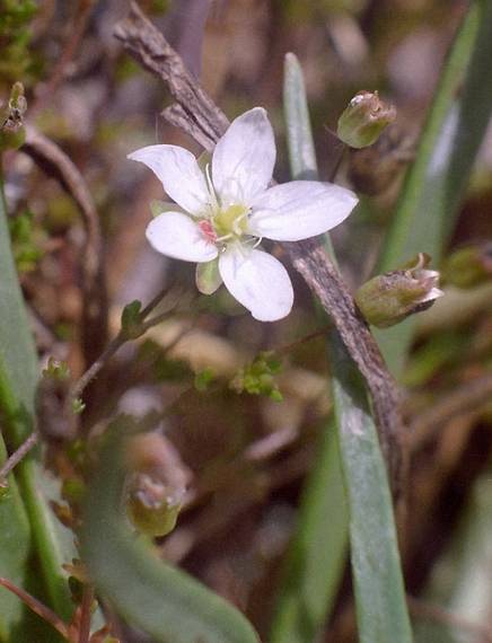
The range from the camera to the white flower is 7 centimeters.
The estimated depth of the grass blade at (315, 549) from the camera is 8 centimeters.
Straight-line distance, the grass blade at (315, 549) to the white petal at (300, 210): 2 centimeters.
